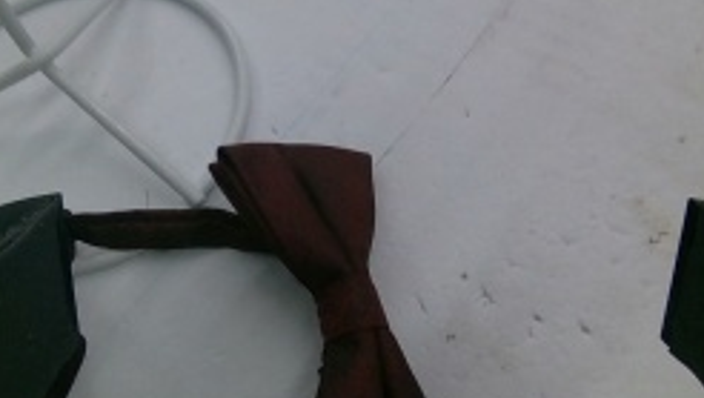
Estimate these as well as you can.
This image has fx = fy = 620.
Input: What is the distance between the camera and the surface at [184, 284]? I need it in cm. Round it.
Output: Approx. 20 cm
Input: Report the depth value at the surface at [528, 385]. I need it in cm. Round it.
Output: Approx. 19 cm
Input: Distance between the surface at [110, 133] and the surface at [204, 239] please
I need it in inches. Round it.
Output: Approx. 2 in
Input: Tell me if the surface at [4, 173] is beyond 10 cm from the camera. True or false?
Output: True
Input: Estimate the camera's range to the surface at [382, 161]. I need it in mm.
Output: Approx. 223 mm
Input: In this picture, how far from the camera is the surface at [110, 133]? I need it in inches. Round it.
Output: Approx. 9 in
